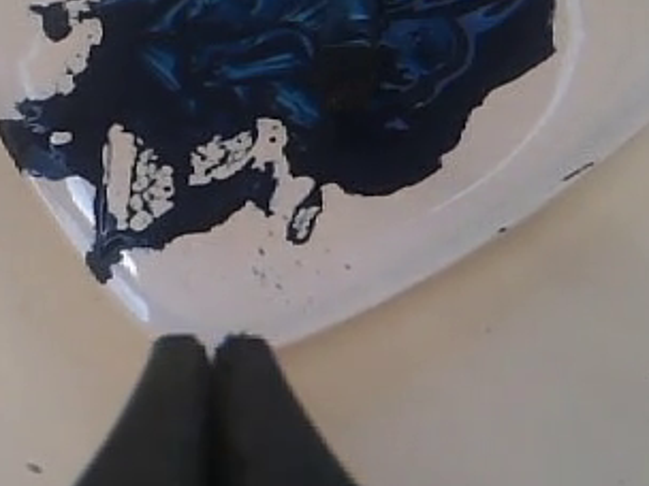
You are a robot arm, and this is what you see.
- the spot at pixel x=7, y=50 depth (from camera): 400 mm
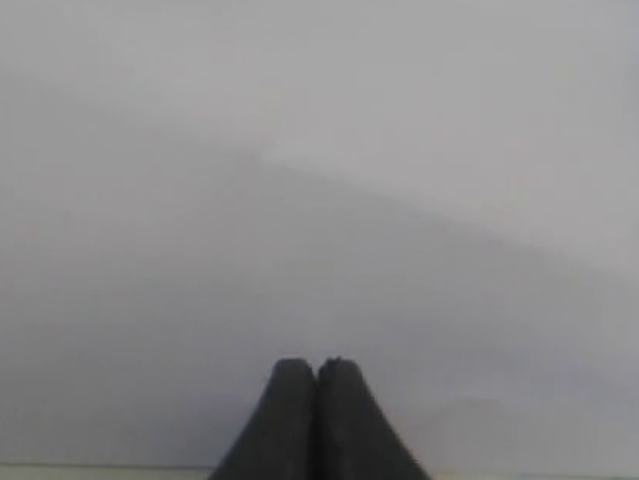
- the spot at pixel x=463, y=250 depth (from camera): 151 mm
